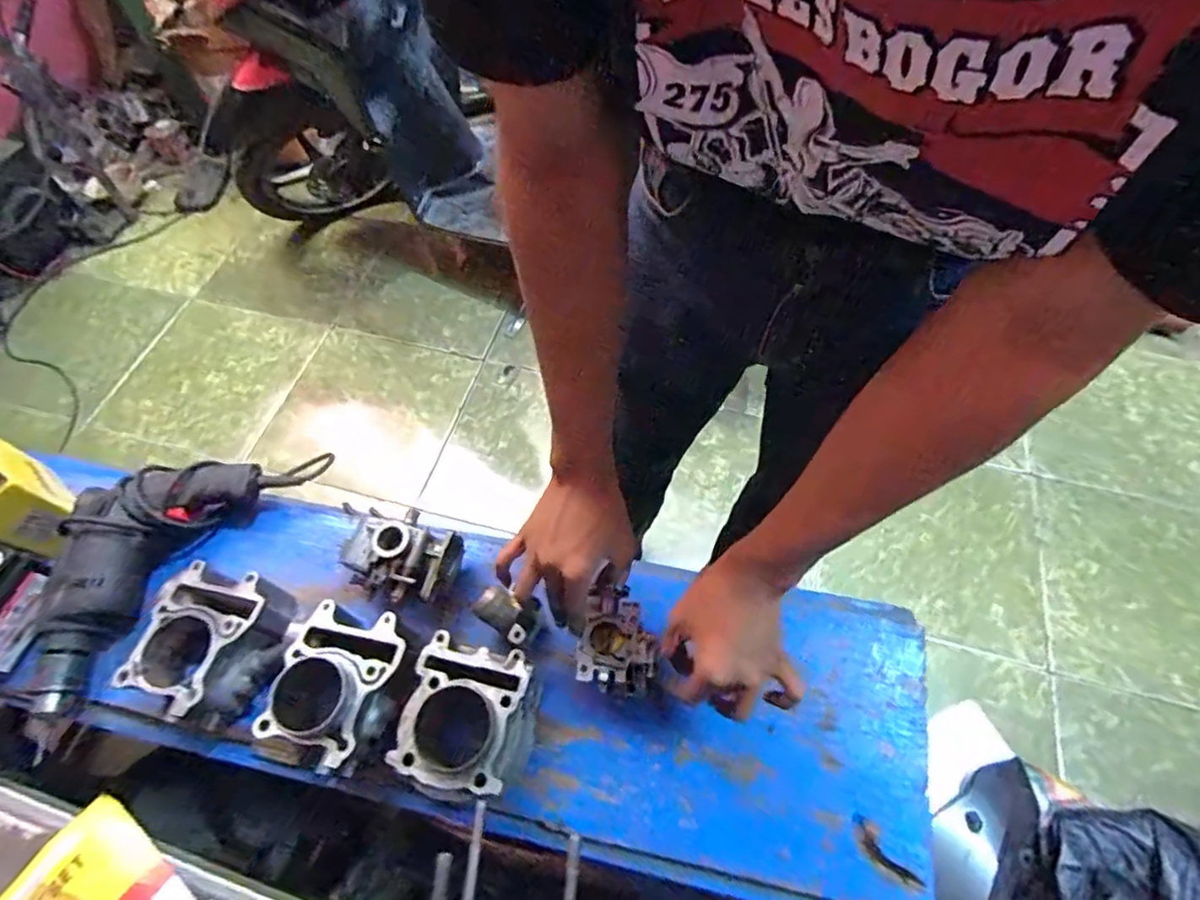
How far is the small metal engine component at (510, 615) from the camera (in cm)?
60.5
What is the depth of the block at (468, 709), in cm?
55.5
